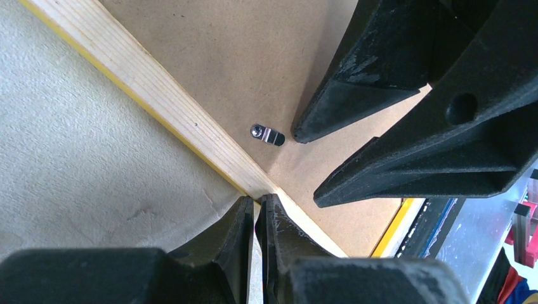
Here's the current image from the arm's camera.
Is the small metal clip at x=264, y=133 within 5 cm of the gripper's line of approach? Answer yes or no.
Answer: Yes
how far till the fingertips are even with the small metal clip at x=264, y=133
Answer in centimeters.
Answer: 2.7 cm
